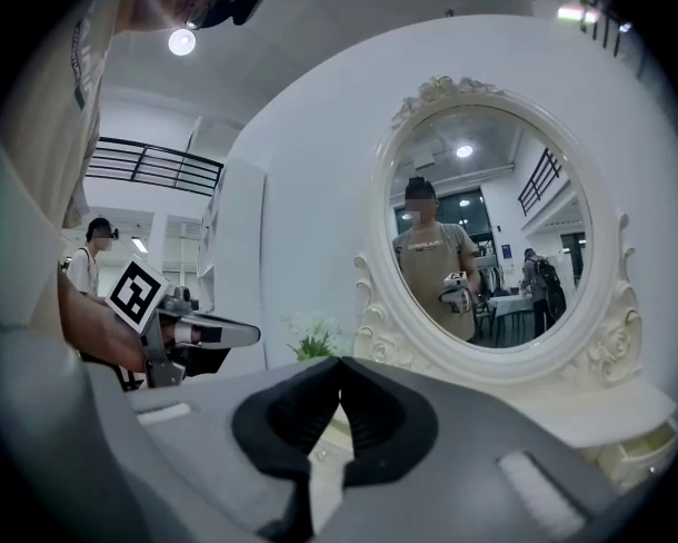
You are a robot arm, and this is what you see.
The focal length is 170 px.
Please report the distance between the lens and the spot at pixel (328, 313). Answer: around 0.55m
Please report the distance between the lens and the spot at pixel (457, 356). Answer: around 0.25m
Please report the distance between the lens and the spot at pixel (449, 184). Answer: around 0.33m
